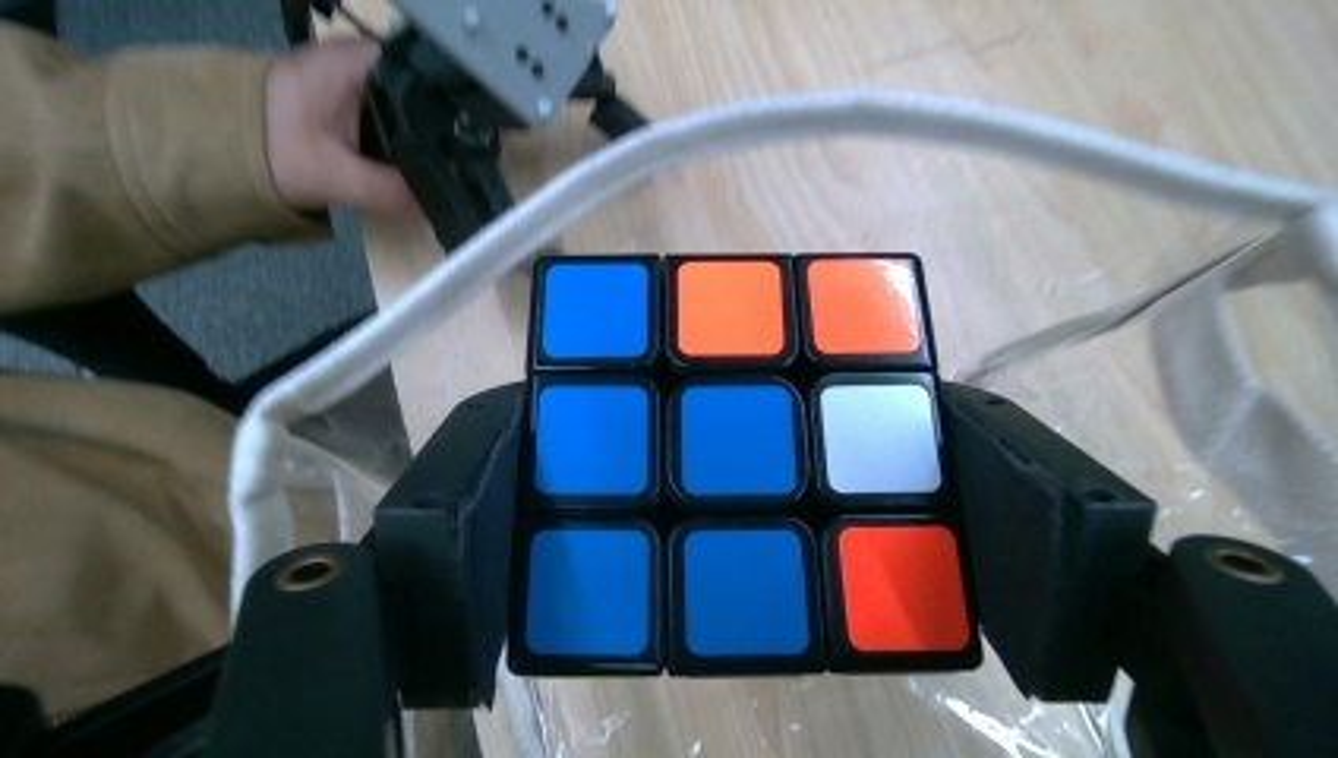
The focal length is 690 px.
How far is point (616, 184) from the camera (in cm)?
14.3
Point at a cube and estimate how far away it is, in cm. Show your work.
Pixel: (743, 465)
Opposite edges: (739, 258), (745, 674)
Size in pixels = √((745 − 739)² + (674 − 258)²) = 416 px
Real size ≈ 5.6 cm
Distance = focal length × real size ÷ size in pixels = 690 × 5.6 ÷ 416 = 9.3 cm
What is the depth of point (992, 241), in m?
0.35
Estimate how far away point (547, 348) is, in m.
0.10
